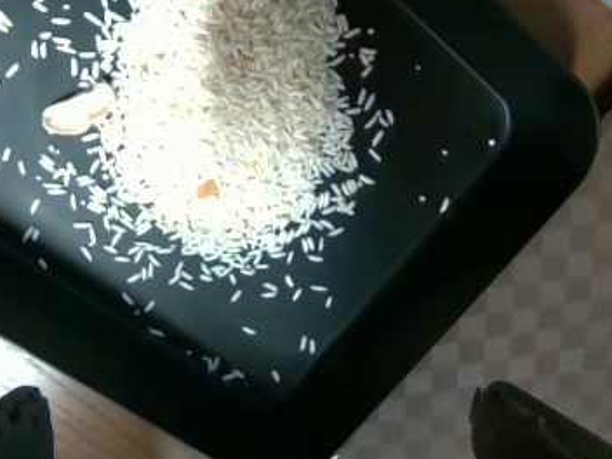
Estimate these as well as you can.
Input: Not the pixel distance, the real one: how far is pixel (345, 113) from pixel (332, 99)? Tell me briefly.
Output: About 0.8 cm apart.
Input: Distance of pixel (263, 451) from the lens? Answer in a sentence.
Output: I'd say 23.2 cm.
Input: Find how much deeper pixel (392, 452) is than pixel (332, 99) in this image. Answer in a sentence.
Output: Pixel (392, 452) is 6.0 cm farther back.
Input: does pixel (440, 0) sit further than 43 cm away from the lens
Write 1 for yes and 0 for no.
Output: 0
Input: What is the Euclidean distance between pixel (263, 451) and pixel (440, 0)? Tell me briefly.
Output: About 18.5 cm.
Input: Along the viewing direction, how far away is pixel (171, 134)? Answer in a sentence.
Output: It's roughly 20.7 cm from the lens.
